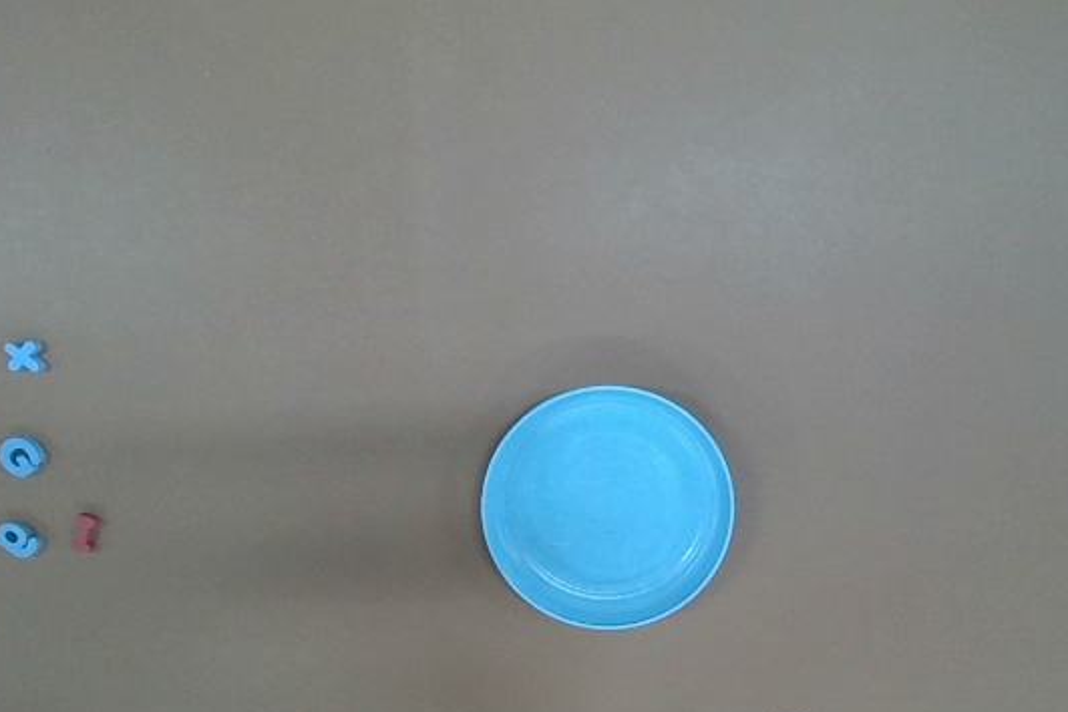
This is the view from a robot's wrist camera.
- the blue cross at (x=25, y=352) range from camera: 23.9 inches.
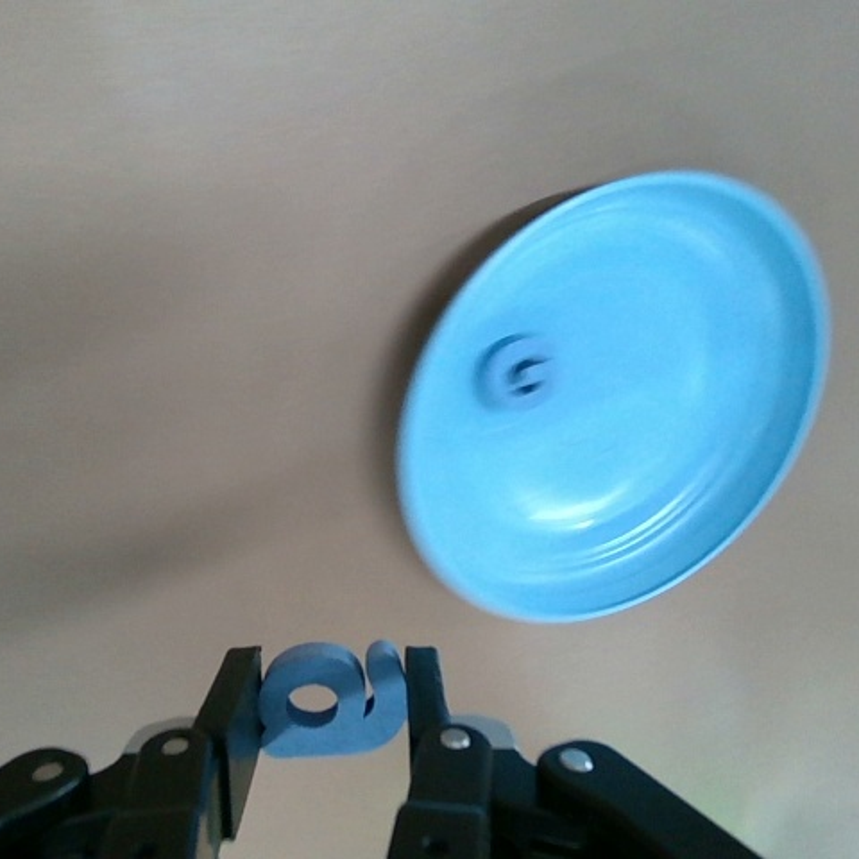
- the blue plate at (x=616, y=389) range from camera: 11.8 inches.
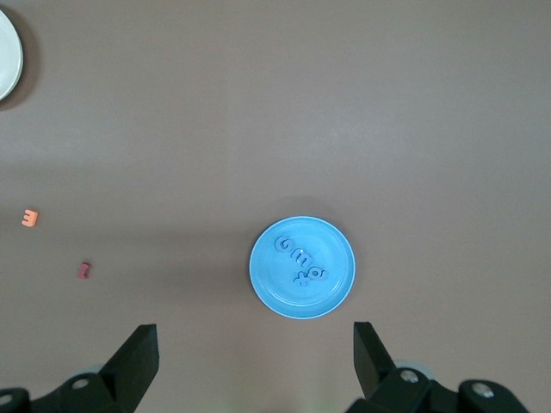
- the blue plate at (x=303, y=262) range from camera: 25.2 inches.
